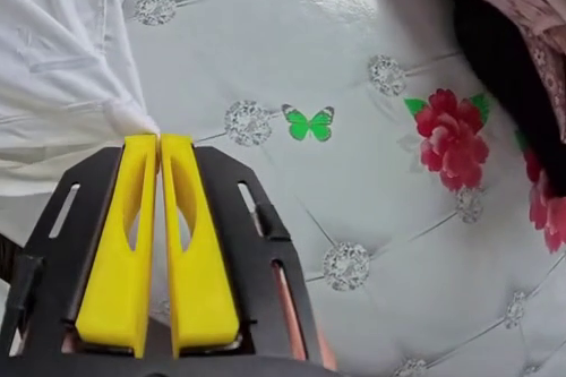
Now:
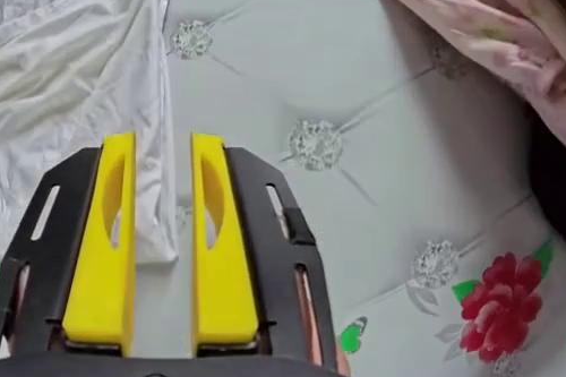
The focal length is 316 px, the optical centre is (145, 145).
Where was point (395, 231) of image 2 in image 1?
[351, 39]
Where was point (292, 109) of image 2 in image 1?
out of view
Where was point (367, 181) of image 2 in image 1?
[327, 1]
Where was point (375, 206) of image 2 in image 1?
[334, 18]
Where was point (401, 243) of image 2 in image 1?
[357, 50]
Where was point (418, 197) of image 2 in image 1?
[367, 21]
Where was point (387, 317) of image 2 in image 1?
[352, 109]
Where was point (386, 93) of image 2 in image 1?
out of view
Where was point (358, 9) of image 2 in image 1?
out of view
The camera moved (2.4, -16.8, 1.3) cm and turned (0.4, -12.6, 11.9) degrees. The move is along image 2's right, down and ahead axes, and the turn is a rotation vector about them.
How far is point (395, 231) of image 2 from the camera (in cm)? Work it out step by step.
In image 1: (351, 39)
Lens distortion: too large to triangulate
Estimated depth ≈ 15.6 cm
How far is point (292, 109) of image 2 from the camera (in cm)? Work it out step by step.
In image 1: out of view, so can't triangulate
Estimated depth ≈ 19.4 cm
